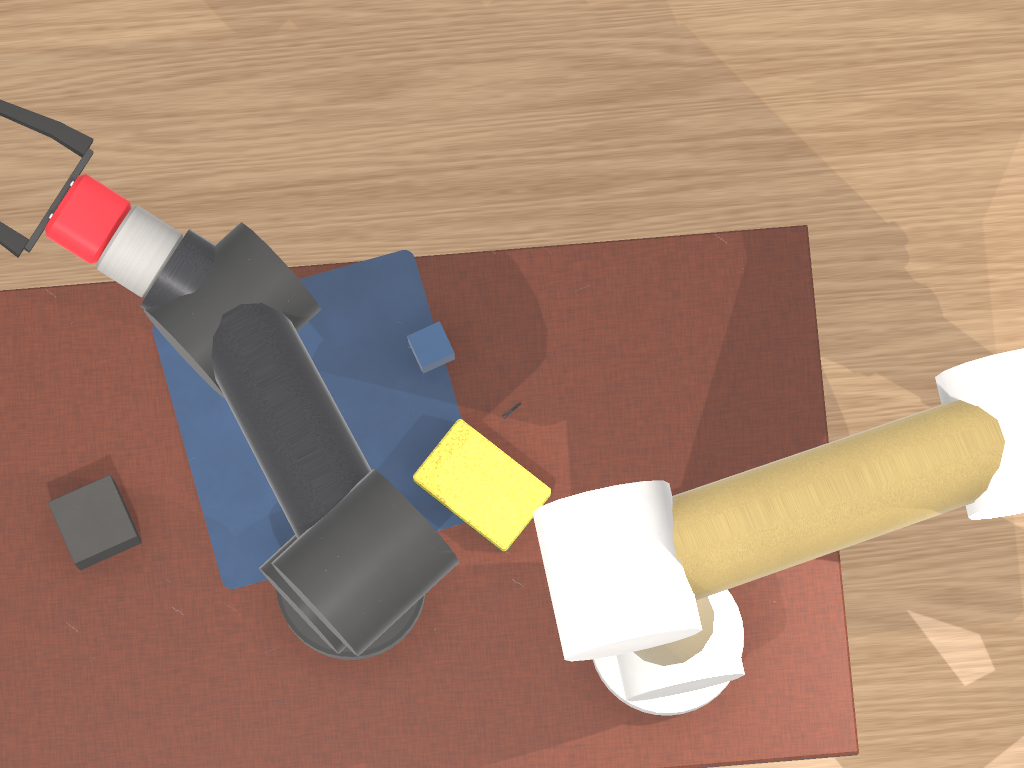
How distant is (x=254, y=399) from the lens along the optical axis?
333.2 cm

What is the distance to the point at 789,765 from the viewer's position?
426.4 cm

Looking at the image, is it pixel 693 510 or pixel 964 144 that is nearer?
pixel 693 510

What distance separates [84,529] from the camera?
3626mm

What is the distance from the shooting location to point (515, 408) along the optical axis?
369.4cm

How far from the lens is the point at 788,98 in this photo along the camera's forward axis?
4392 millimetres

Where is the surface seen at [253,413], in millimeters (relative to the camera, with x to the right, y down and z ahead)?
(-220, 25, 3328)

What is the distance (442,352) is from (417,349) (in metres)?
0.024

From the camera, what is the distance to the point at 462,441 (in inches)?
144.17

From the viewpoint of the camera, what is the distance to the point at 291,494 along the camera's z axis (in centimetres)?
327.1

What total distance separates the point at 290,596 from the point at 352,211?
0.976 m

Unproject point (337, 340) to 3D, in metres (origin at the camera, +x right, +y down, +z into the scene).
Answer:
(-0.165, -0.041, 3.707)

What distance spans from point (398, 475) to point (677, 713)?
0.345m

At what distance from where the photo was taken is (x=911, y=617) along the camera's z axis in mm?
4292

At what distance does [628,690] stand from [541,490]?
244 mm

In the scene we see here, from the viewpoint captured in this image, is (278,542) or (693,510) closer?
(693,510)

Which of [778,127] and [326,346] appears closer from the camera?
[326,346]
